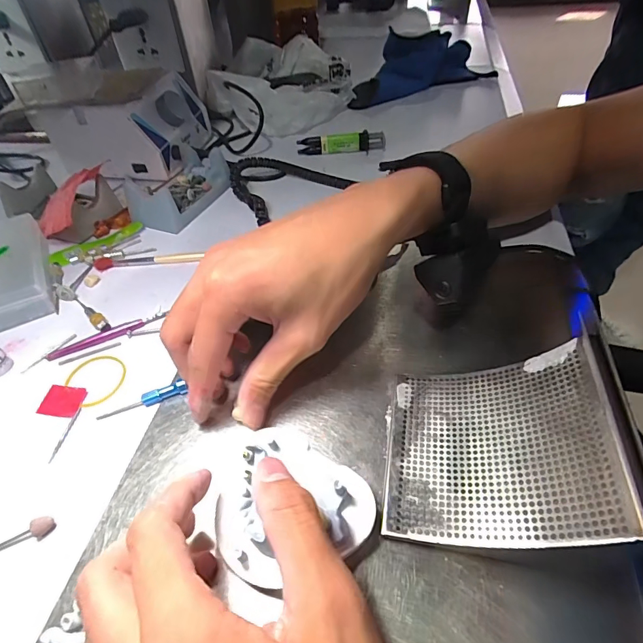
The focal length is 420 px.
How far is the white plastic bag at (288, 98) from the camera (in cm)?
60.7
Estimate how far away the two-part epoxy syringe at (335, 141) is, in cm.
49.4
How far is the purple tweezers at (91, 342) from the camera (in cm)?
31.1
